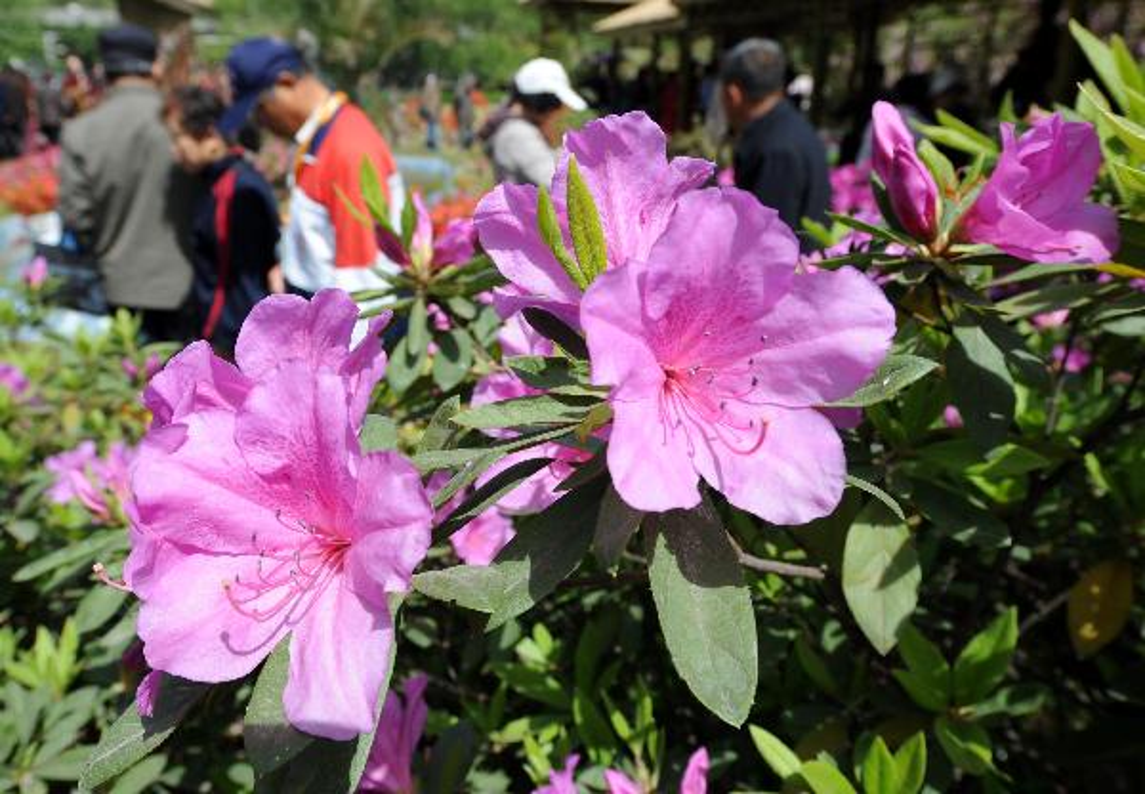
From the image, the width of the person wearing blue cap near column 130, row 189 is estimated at 0.42 metres.
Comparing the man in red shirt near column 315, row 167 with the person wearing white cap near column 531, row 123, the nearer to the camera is the man in red shirt.
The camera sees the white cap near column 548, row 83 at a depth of 4.58 metres.
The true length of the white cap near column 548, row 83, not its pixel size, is 0.26 metres.
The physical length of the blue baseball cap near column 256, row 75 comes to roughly 0.29 metres.
